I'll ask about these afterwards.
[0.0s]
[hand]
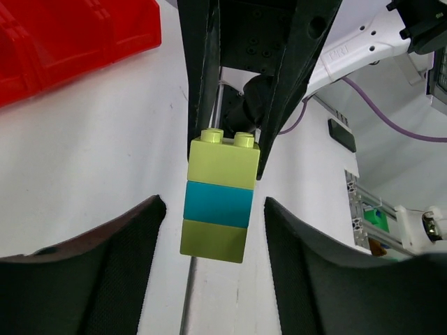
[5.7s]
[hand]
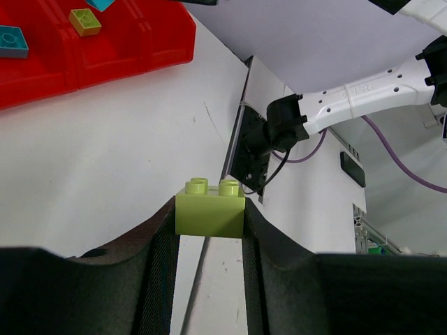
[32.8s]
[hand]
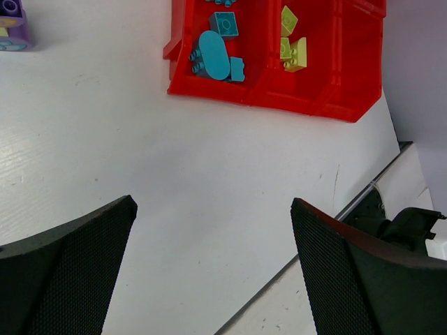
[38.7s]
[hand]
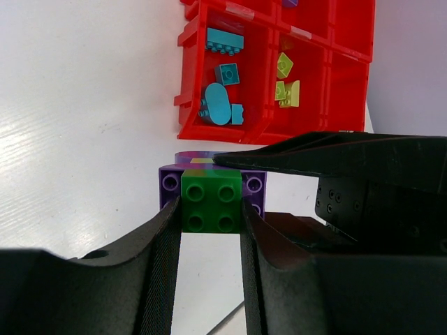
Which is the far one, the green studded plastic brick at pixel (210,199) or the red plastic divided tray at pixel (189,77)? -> the red plastic divided tray
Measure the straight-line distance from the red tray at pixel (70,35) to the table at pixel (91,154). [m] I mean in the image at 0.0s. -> ~0.194 m
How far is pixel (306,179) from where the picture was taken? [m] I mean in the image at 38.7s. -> ~0.568 m
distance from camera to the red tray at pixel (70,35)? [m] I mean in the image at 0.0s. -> ~0.415 m
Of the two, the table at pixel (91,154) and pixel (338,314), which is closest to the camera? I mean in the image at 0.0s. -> pixel (338,314)
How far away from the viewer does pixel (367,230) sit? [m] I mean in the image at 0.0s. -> ~0.787 m
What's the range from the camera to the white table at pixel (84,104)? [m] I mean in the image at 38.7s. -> ~0.351 m
